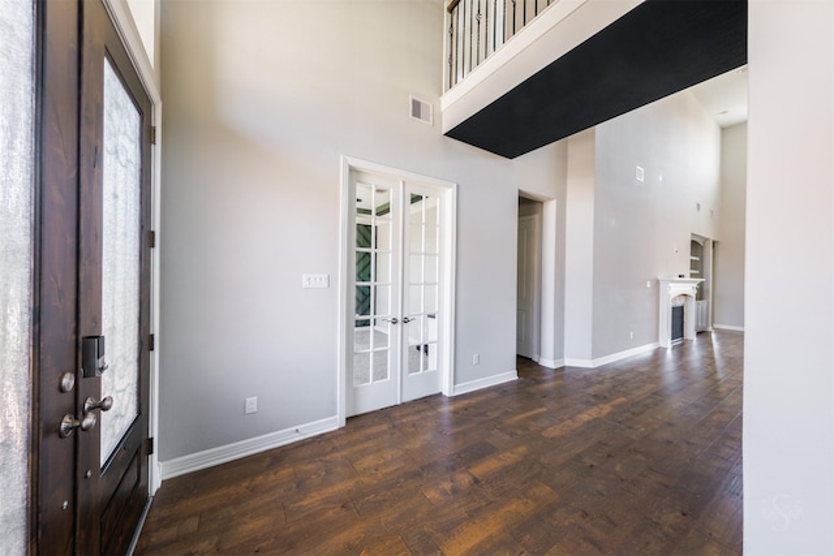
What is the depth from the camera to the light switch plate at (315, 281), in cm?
243.6
